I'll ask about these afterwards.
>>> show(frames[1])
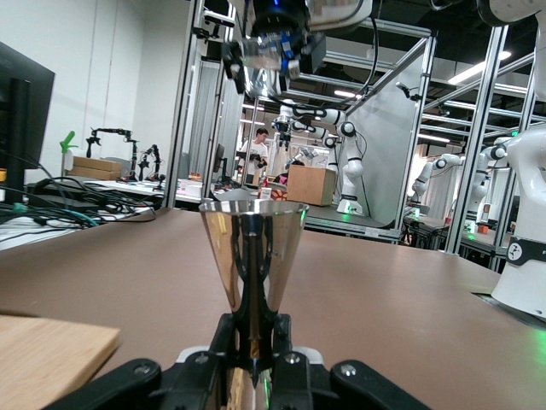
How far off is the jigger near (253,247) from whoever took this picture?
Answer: 12.1 cm.
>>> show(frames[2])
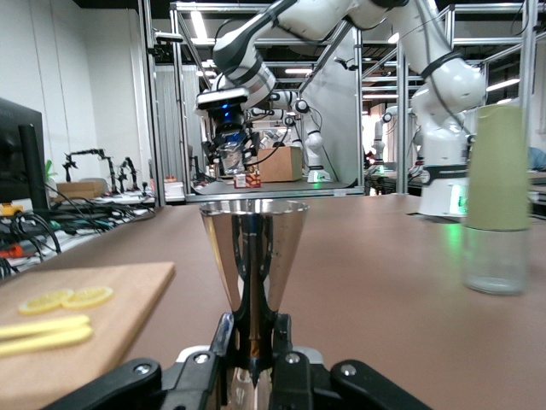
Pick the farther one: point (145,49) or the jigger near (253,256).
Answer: Point (145,49).
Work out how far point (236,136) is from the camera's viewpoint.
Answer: 74.8 cm.
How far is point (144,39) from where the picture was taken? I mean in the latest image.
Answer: 144.7 cm.
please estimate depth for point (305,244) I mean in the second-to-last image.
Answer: 107.9 cm.
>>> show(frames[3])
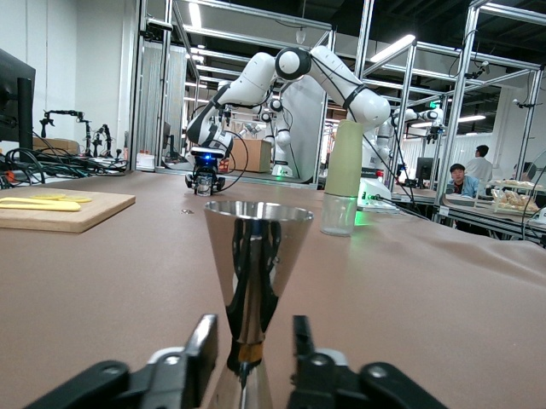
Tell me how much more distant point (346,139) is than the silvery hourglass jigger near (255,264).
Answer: 54.8 cm.
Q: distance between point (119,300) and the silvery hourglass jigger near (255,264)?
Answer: 22.2 cm.
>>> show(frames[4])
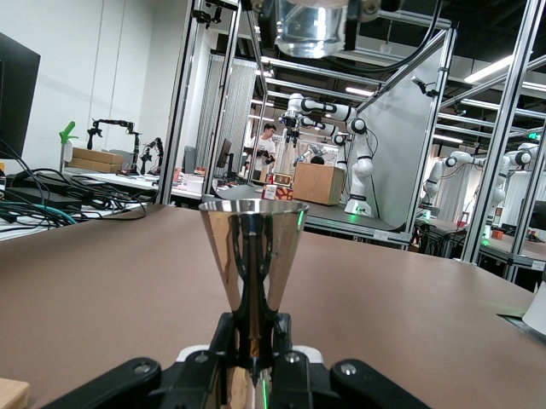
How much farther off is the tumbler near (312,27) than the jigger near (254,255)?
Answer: 16.6 cm.
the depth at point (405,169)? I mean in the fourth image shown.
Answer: 213.6 cm.
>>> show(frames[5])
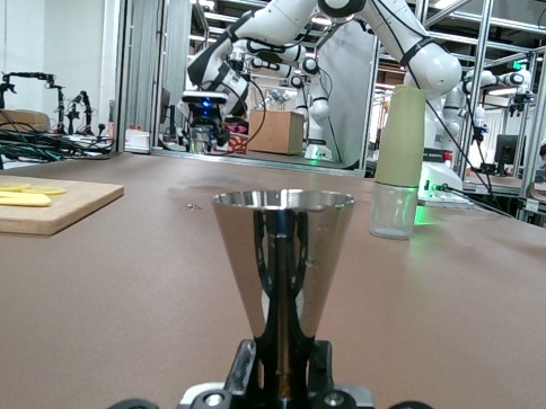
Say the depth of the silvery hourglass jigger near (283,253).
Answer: 11.9 cm.
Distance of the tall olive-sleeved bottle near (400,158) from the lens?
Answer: 65.5 cm.
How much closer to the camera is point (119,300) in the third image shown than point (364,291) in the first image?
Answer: 36.0 cm.
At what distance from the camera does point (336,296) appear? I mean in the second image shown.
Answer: 43.7 cm.
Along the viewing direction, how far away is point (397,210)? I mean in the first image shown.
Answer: 201.1 cm.
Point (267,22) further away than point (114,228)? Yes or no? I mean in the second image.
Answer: No.
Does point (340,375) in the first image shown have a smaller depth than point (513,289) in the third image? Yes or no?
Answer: Yes.
